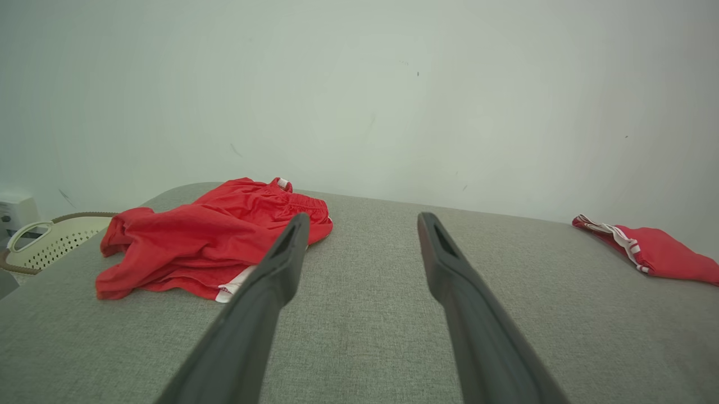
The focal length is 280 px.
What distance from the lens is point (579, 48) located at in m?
0.573

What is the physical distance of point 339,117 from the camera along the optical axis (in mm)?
605

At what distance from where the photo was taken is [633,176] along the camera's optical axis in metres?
0.678

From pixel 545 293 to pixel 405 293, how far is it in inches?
6.64

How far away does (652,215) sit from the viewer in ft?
2.357

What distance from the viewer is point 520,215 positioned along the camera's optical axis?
2.312 ft

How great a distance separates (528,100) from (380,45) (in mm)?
352

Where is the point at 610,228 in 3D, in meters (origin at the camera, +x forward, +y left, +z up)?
(0.467, -0.444, -0.063)

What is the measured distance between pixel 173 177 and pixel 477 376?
29.36 inches

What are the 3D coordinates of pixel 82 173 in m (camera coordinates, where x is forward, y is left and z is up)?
(0.627, 0.655, 0.046)

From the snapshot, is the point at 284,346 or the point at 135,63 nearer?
the point at 284,346

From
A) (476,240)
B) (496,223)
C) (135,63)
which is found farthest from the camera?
(135,63)

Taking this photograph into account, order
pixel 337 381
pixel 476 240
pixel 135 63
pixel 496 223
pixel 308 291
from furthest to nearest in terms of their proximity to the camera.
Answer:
pixel 135 63, pixel 496 223, pixel 476 240, pixel 308 291, pixel 337 381

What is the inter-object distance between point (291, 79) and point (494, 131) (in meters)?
0.465

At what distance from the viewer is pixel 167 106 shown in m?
0.585

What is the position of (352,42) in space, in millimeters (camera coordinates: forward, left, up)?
(557, 11, 306)

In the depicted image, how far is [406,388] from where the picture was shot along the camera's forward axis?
19.9cm

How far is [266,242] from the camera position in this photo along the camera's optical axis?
0.874 feet

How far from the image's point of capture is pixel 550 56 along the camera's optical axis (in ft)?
1.894

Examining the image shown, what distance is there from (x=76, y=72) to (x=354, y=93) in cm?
59.7

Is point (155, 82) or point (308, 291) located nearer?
point (308, 291)

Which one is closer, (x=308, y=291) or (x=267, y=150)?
(x=308, y=291)

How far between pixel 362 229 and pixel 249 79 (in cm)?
42.1
